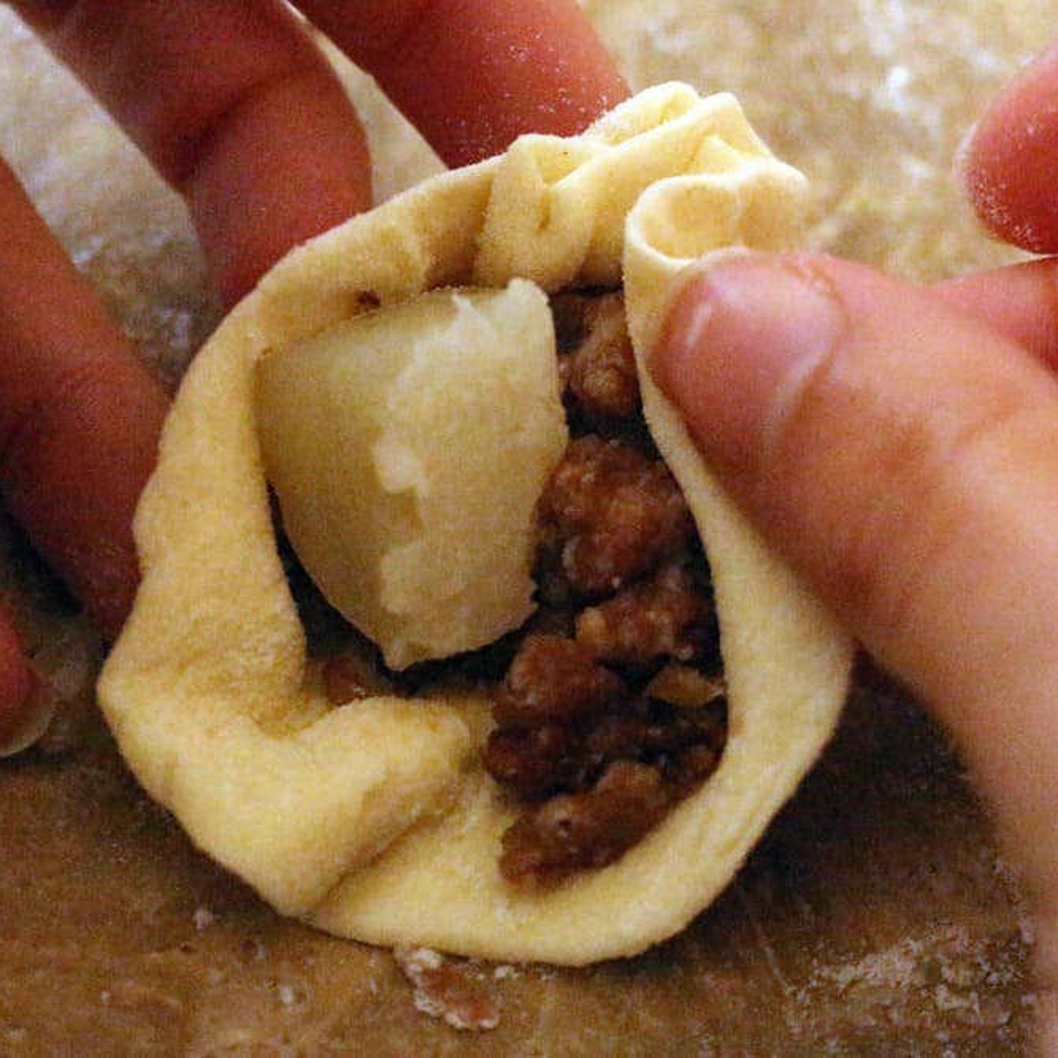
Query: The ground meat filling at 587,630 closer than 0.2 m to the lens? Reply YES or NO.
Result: YES
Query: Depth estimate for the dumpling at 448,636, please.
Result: ~0.161 m
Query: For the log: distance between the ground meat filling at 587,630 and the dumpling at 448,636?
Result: ~0.012 m
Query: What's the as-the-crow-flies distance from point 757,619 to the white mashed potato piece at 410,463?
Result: ~0.027 m
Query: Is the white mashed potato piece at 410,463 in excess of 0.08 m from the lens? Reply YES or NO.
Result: YES
